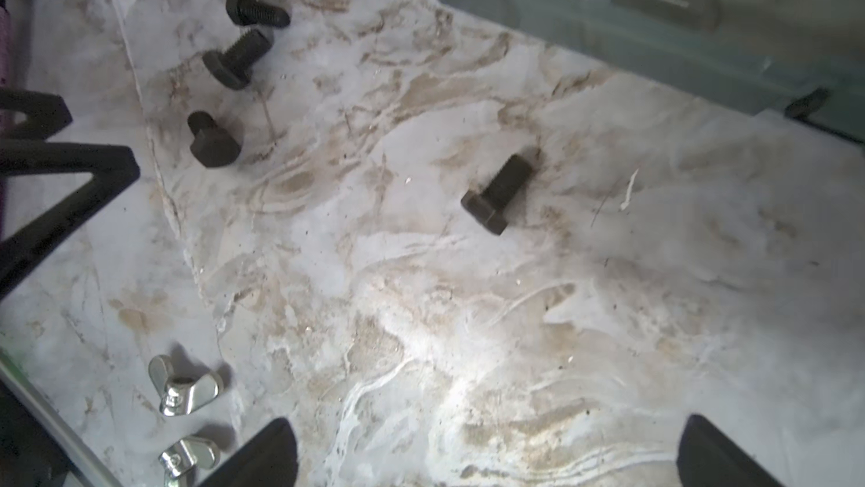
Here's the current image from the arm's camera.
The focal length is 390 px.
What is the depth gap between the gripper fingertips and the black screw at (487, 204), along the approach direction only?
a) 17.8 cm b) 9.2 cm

b

